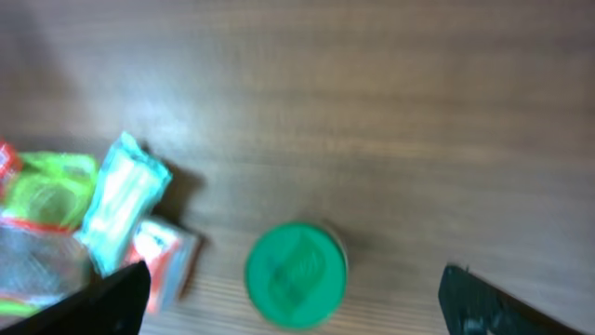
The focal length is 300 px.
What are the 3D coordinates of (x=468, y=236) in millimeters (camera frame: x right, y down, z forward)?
(145, 58, 250)

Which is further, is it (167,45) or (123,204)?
(167,45)

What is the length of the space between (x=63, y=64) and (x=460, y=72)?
43.1 centimetres

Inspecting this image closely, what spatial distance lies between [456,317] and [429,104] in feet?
0.733

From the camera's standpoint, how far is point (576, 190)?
0.241m

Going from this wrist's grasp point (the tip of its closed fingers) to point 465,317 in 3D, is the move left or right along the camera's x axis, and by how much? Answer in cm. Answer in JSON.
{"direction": "right", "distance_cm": 4.7}

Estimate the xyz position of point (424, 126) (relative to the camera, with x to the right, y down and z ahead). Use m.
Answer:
(0.116, -0.036, 0.269)

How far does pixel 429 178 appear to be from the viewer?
0.858 feet

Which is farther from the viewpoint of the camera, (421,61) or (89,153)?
(89,153)

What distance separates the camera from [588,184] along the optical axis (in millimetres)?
240

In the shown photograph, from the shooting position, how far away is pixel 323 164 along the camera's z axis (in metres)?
0.280

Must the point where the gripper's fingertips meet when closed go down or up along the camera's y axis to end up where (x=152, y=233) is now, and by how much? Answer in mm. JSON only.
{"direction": "down", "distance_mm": 24}

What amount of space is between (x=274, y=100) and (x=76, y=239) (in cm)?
23.8

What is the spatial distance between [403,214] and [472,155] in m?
0.078

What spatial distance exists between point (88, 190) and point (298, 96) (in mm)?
222

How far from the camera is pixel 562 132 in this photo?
0.816 ft

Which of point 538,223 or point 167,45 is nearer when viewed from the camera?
point 538,223

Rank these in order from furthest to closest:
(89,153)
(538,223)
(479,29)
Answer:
(89,153), (479,29), (538,223)

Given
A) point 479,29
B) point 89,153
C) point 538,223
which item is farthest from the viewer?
point 89,153

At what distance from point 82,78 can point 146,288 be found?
349 millimetres

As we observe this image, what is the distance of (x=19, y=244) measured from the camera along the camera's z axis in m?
0.282

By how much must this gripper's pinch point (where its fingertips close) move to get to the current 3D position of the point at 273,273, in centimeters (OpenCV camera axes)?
(-1.3, 3.1, 9.0)

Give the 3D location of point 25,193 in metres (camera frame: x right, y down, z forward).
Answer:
(-0.261, 0.026, 0.290)

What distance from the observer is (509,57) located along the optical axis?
264 mm

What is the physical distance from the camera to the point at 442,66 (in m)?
0.273

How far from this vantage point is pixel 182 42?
32.7 centimetres

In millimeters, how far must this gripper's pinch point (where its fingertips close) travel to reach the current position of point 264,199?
192
